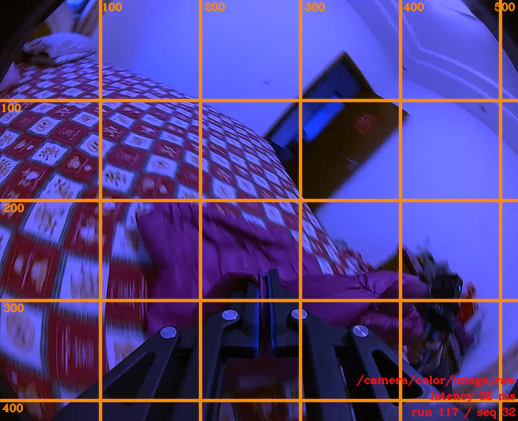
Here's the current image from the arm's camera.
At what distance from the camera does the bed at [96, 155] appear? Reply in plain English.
It's about 0.32 meters away.

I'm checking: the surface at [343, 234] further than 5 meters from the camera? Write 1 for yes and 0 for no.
0

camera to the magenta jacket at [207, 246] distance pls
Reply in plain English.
About 0.34 meters from the camera.

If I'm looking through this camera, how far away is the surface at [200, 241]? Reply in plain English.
The camera is 0.33 meters from the surface at [200, 241].

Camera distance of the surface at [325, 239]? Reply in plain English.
0.86 meters from the camera.

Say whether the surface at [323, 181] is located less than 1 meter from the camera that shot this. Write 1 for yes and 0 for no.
0

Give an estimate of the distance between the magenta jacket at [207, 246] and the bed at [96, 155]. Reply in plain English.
The distance is about 0.34 meters.

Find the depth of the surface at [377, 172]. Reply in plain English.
I'd say 2.02 meters.

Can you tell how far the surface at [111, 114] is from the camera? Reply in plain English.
The camera is 0.44 meters from the surface at [111, 114].

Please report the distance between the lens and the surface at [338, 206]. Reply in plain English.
It's roughly 2.38 meters from the lens.

